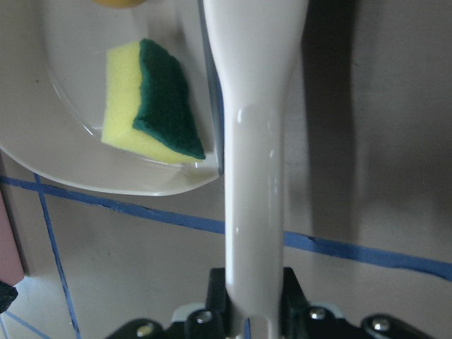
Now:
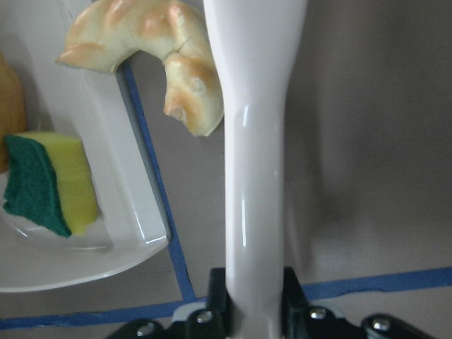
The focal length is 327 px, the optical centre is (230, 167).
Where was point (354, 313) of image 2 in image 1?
[400, 286]
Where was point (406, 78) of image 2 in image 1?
out of view
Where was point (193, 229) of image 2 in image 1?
hidden
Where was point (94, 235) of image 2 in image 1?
hidden
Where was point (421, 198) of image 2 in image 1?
out of view
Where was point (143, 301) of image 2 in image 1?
[192, 212]
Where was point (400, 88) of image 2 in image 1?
out of view
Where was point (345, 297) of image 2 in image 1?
[395, 269]
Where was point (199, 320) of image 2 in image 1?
on the gripper
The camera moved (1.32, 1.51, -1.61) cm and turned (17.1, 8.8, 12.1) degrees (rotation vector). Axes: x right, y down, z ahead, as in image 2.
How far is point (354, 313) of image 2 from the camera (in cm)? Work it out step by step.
Match in image 1: (400, 286)
Lens distortion: small
Without the rotation = (400, 286) rotated by (-17.1, -8.8, -12.1) degrees = (393, 359)
Disparity in y = 359 - 313 = 46 px
Pixels from centre = 359 - 167 = 192 px
Depth = (focal length * move down - pixels from centre * move ahead) / disparity = (327 * 1.51 - 192 * (-1.61)) / 46 = (493.77 - (-309.12)) / 46 = 802.89 / 46 = 17.5 cm
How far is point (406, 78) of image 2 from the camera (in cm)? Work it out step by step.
Match in image 1: out of view, so can't triangulate
Estimated depth ≈ 15.6 cm
